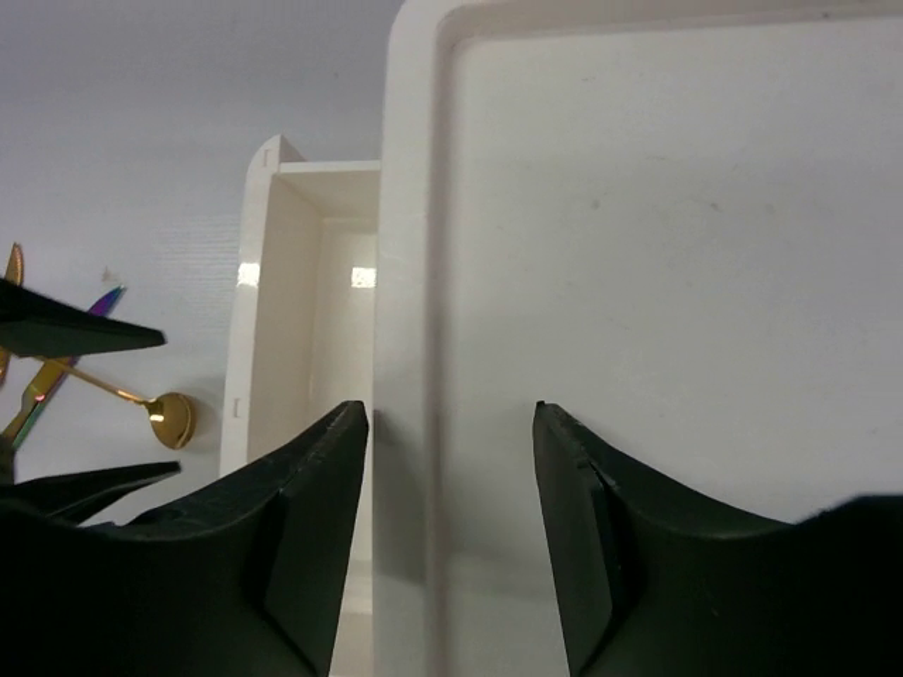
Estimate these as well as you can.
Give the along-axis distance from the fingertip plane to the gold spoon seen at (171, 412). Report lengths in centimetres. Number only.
13.8
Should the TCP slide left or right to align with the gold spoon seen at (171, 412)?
left
